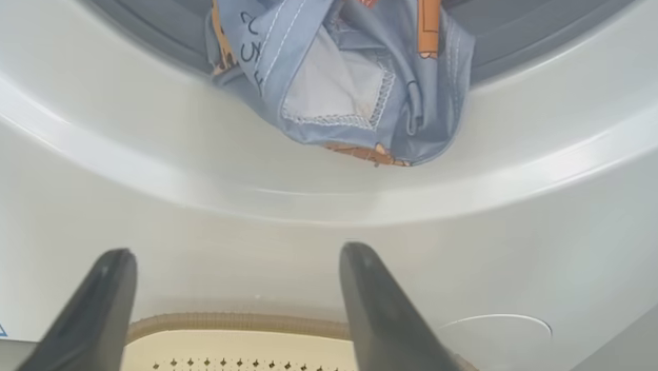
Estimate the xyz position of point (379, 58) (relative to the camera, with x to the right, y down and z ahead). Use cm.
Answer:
(2.3, -5.9, 24.3)

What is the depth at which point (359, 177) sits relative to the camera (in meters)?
0.31

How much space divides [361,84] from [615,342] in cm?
47.2

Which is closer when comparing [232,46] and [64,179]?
[232,46]

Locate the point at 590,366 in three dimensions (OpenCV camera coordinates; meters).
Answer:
(0.251, 0.175, 0.541)

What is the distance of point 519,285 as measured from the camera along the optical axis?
383 mm

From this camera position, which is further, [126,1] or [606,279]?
[606,279]

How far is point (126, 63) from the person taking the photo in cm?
24.1

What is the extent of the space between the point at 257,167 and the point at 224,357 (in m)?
0.16

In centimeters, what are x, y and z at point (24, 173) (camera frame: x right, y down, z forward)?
(-16.6, -0.6, 26.2)

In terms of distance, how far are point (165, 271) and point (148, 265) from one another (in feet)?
0.04

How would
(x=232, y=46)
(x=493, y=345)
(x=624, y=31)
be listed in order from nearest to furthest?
(x=232, y=46) < (x=624, y=31) < (x=493, y=345)

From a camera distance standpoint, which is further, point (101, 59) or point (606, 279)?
point (606, 279)

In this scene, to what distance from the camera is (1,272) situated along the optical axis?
1.081 ft

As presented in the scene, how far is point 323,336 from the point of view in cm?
36.4

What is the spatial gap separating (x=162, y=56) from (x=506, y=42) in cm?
16.4

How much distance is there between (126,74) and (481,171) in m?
0.20

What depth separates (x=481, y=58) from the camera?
258mm

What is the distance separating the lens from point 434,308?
0.40m

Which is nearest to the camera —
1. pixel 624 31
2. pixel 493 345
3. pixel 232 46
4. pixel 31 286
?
pixel 232 46

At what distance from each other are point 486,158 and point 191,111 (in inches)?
6.61

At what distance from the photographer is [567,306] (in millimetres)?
412

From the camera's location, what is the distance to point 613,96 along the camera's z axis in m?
0.28
